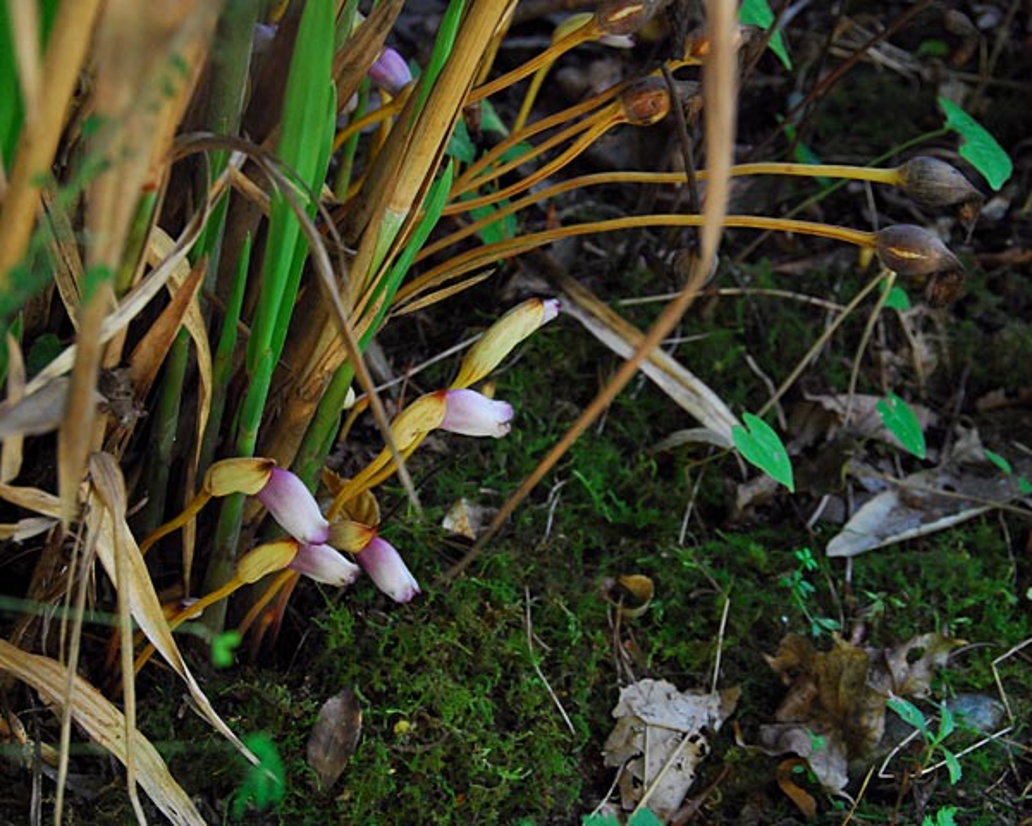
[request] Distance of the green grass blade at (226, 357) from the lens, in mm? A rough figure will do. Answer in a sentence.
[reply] Looking through the camera, the green grass blade at (226, 357) is about 462 mm away.
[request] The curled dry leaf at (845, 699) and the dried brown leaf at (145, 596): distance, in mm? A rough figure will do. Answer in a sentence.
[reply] The vector from the curled dry leaf at (845, 699) to the dried brown leaf at (145, 596) has a length of 228 mm.
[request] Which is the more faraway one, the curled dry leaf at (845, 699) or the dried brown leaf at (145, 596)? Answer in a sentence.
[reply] Given the curled dry leaf at (845, 699) and the dried brown leaf at (145, 596), the farther one from the lens is the curled dry leaf.
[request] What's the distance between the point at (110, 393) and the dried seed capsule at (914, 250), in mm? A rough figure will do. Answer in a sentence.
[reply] The Euclidean distance from the point at (110, 393) to the dried seed capsule at (914, 250) measures 202 mm.
